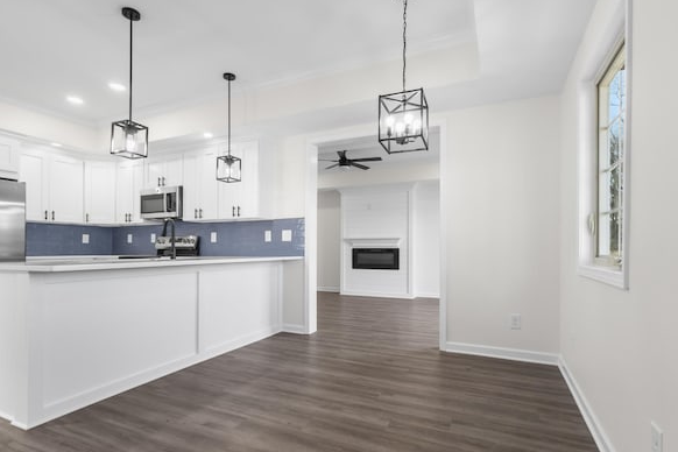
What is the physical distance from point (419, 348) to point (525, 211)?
1.61m

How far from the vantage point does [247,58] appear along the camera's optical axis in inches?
134

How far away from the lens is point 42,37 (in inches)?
118

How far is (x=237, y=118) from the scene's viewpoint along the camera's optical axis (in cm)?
405

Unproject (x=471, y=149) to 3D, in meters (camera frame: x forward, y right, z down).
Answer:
(3.52, 1.24, -0.71)

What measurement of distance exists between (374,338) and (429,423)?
197cm

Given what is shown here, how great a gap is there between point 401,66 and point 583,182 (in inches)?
68.8

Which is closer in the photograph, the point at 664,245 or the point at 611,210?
the point at 664,245

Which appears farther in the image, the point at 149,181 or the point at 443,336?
the point at 149,181

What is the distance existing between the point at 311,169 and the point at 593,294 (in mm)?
3020

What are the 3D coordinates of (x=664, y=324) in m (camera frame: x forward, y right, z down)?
(1.23, 1.07, 0.33)

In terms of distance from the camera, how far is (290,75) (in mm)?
3713

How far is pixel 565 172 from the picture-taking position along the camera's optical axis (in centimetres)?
299

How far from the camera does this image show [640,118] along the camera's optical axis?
1.49 m

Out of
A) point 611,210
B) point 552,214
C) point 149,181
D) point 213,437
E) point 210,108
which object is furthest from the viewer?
point 149,181

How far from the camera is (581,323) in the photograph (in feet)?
7.82

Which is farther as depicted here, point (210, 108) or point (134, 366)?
point (210, 108)

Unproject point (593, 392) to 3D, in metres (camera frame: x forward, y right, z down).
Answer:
(2.04, 1.40, 0.92)

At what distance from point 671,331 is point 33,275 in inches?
112

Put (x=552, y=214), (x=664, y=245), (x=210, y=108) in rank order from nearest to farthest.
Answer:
(x=664, y=245)
(x=552, y=214)
(x=210, y=108)

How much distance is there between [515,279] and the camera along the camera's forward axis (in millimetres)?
3317

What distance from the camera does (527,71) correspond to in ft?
9.38

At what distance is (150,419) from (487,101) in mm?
3551
